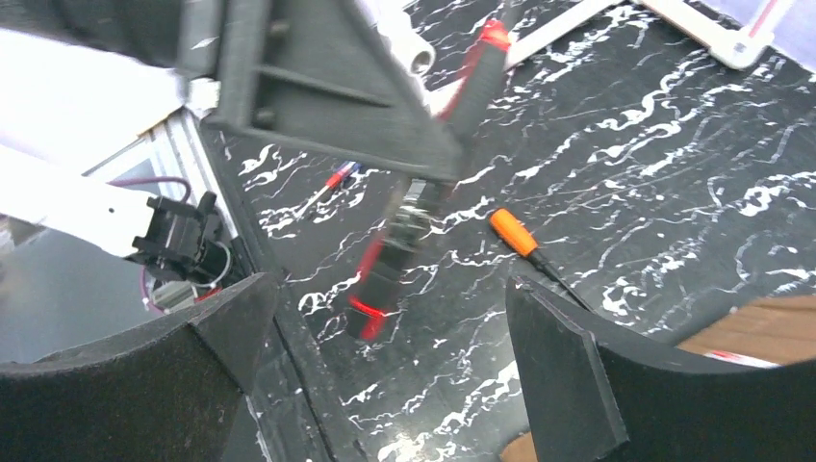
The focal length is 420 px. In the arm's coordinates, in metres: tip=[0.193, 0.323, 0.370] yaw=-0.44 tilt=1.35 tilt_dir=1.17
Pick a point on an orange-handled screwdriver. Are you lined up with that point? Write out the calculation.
Orange-handled screwdriver: at (505, 223)
Going straight down, the gripper lands at: (462, 394)
Offset right in the picture ≈ 0.068 m
Offset up in the picture ≈ 0.184 m
Picture right, in the arm's axes = (cos(yaw), sin(yaw)) = (cos(-0.44), sin(-0.44)) = (0.905, -0.426)
Picture up, in the arm's axes = (-sin(yaw), cos(yaw)) = (0.426, 0.905)
Move = offset right × picture right + offset up × picture up = 0.068 × (0.905, -0.426) + 0.184 × (0.426, 0.905) = (0.140, 0.138) m
New position = tip + move = (0.193, 0.323) + (0.140, 0.138) = (0.333, 0.461) m
Length of the move = √(0.140² + 0.138²) = 0.197 m
Lined up (within 0.02 m)? 0.197 ≥ 0.02, so no
